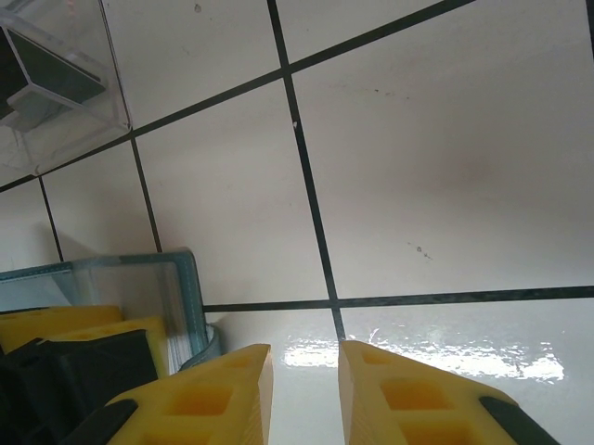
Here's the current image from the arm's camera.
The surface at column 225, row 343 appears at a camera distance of 0.193 m.
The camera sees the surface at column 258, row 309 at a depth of 0.178 m.
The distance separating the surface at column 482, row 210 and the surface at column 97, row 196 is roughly 0.209 m.
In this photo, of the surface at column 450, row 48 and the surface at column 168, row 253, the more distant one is the surface at column 168, row 253.
